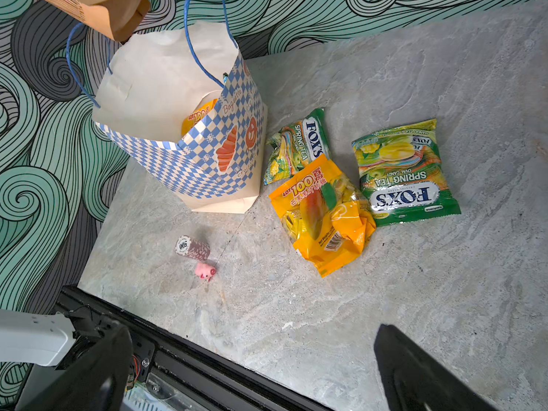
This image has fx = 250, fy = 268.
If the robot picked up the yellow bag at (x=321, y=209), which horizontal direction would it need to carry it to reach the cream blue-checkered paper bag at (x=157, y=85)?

left

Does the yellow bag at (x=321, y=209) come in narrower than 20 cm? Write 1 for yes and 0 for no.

1

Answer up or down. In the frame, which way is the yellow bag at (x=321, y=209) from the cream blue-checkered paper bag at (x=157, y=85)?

down

